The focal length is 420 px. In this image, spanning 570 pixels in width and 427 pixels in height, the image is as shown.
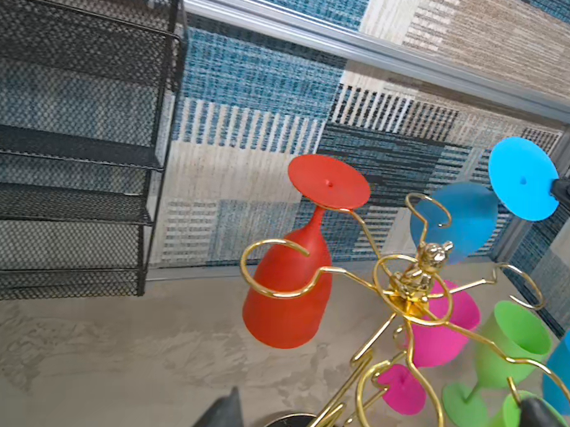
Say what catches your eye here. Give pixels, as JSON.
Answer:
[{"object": "red wine glass", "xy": [284, 320]}, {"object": "gold wire wine glass rack", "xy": [406, 312]}]

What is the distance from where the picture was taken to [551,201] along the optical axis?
33.0cm

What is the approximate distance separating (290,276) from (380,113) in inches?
13.87

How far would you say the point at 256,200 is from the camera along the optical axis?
0.688 meters

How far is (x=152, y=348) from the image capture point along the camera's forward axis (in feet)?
1.891

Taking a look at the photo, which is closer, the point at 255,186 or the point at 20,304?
the point at 20,304

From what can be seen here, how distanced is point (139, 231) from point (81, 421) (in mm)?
205

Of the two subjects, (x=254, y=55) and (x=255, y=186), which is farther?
(x=255, y=186)

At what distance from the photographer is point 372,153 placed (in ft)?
2.280

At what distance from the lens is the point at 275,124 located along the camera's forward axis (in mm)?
615

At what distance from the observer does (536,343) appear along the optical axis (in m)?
0.517

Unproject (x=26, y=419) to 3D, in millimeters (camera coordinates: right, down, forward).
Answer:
(-241, 187, 490)

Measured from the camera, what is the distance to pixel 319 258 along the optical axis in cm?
40.5

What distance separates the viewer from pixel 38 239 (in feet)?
1.931

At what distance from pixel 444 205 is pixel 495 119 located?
0.445 metres

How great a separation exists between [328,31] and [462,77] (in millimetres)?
228

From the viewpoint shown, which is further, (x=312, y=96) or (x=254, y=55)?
(x=312, y=96)

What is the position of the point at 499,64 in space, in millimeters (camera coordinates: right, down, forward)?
(365, -241, 638)
